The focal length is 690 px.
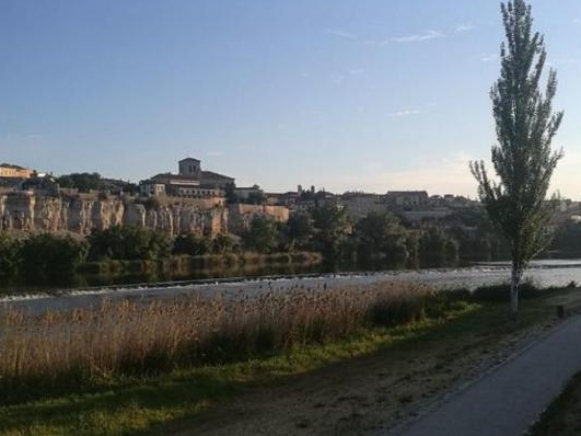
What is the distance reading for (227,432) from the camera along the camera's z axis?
369 inches

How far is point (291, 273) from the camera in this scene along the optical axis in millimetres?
65992

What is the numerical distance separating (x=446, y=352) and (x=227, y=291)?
24.5 metres

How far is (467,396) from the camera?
1013cm

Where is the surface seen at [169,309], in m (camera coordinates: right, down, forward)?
(-3.24, 2.44, 18.60)

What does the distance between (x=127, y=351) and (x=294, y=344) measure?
4.34 metres

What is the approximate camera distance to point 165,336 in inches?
564

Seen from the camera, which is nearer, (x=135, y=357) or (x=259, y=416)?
(x=259, y=416)

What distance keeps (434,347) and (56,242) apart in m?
63.3

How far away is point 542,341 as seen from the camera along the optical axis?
15741 millimetres

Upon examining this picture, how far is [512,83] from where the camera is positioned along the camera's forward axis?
2366 centimetres

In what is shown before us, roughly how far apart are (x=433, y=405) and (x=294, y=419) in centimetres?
200

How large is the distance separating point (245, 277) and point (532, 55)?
38.0 m

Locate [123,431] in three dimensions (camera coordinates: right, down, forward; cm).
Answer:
(-231, 295, 968)

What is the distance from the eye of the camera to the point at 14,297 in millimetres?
40329

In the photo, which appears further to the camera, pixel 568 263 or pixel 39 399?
pixel 568 263

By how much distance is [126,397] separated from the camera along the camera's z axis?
38.2 feet

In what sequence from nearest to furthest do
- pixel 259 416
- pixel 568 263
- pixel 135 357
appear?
pixel 259 416 → pixel 135 357 → pixel 568 263

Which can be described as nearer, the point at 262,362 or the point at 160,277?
the point at 262,362

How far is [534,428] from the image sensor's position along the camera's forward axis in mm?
8011

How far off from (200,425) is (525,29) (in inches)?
761

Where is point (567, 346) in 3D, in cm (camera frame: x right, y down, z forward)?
(610, 284, 1480)

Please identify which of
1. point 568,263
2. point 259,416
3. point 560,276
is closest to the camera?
point 259,416
